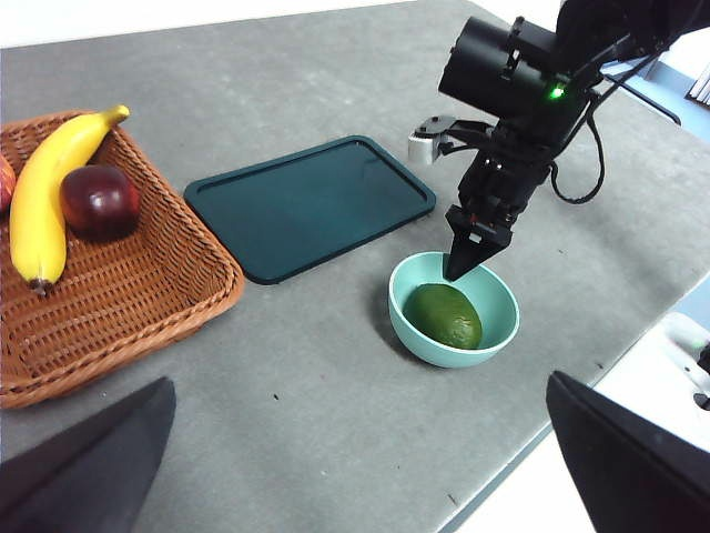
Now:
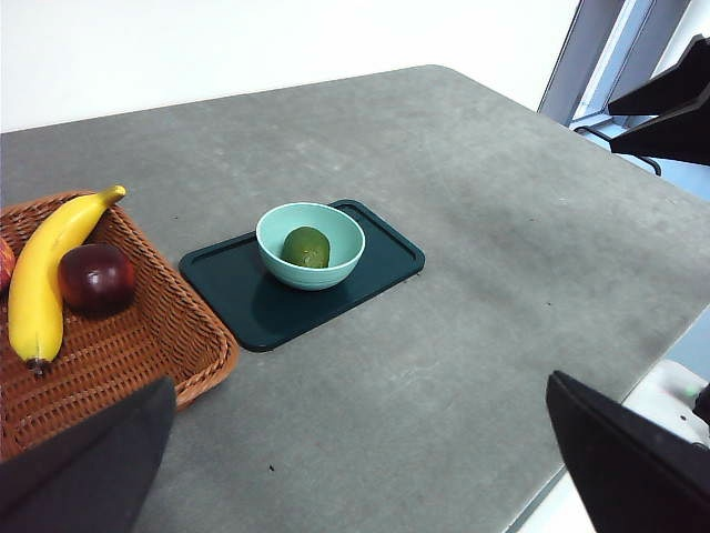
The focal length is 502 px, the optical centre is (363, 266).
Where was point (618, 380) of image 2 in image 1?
[625, 329]
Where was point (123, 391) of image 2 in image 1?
[128, 316]
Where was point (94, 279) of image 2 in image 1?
[97, 202]
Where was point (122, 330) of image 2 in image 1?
[126, 255]
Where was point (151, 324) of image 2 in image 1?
[155, 251]
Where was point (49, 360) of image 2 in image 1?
[52, 281]
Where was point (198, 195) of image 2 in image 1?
[203, 123]
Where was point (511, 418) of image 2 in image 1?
[515, 360]
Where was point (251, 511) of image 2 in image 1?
[254, 436]
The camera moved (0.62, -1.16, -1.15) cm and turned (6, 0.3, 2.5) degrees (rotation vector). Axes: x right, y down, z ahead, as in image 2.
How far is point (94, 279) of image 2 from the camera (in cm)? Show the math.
Match in image 1: (97, 202)
Lens distortion: small
Corrected for the turn = (97, 202) rotated by (-6, -0.3, -2.5) degrees = (94, 266)
Shift in y = 266 − 279 = -13 px
Pixels from centre = 266 − 266 = 0 px
Depth = (focal length × move down − pixels from centre × move ahead) ÷ shift = (502 × (-1.16) − 0 × (-1.15)) ÷ (-13) = (-582.32 − 0) ÷ (-13) = -582.32 ÷ (-13) = 44.8 cm
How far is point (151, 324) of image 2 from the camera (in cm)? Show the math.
Match in image 1: (155, 251)
Lens distortion: small
Corrected for the turn = (155, 251) rotated by (-6, -0.3, -2.5) degrees = (152, 313)
Shift in y = 313 − 324 = -11 px
Pixels from centre = 313 − 266 = 47 px
Depth = (focal length × move down − pixels from centre × move ahead) ÷ shift = (502 × (-1.16) − 47 × (-1.15)) ÷ (-11) = (-582.32 − (-54.05)) ÷ (-11) = -528.27 ÷ (-11) = 48.0 cm
